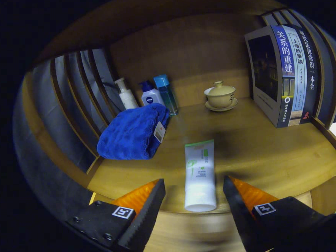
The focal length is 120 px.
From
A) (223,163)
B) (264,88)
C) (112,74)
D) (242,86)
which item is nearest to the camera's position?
(223,163)

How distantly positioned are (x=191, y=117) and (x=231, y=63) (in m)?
0.234

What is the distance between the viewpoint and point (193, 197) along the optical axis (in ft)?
0.395

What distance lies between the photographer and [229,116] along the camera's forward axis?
0.291 m

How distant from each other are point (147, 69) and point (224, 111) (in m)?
0.293

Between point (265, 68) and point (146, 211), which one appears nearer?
point (146, 211)

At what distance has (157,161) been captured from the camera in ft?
0.784

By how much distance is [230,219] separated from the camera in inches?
3.93

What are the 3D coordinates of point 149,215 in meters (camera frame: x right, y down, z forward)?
(-0.021, 0.084, 0.077)

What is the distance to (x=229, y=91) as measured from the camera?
0.902ft

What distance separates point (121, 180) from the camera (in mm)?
223

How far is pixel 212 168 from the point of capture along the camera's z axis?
6.22 inches

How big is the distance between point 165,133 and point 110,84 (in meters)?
0.274

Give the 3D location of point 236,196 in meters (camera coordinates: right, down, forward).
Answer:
(0.058, 0.073, 0.083)

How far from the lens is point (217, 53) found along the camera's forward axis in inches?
11.50

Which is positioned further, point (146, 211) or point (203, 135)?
point (203, 135)

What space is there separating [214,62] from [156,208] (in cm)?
41.0
